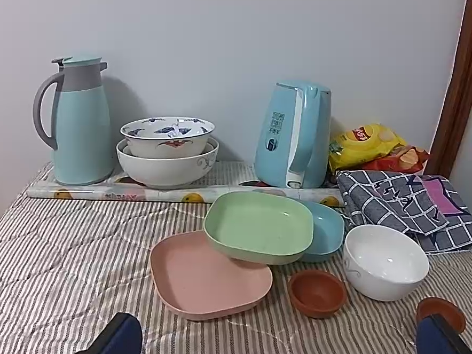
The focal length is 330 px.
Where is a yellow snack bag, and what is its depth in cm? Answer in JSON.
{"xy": [369, 141], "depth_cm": 67.6}
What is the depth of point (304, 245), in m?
0.41
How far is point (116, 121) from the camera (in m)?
0.63
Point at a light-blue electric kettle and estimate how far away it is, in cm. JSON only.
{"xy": [292, 149], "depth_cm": 58.0}
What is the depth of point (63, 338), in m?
0.29
